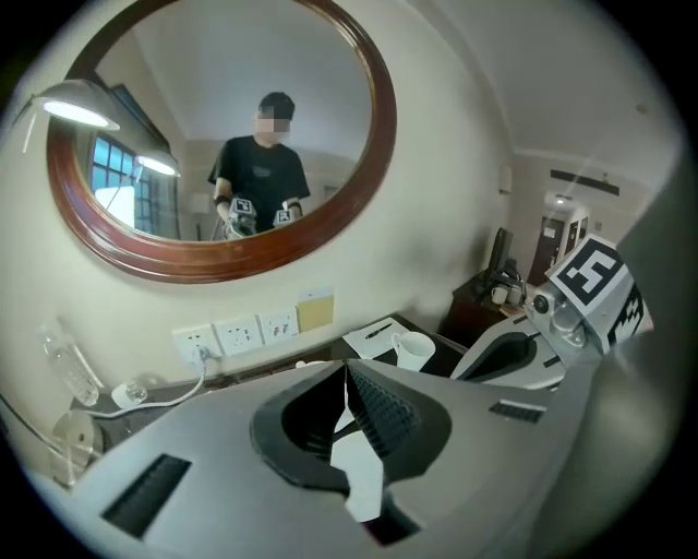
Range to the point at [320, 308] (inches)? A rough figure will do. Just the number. 17
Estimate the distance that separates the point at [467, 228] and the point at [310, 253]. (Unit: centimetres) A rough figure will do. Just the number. 103
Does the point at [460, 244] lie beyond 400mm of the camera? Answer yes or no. Yes
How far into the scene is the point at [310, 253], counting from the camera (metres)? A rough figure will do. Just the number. 0.36
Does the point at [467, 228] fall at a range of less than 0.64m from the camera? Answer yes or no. No
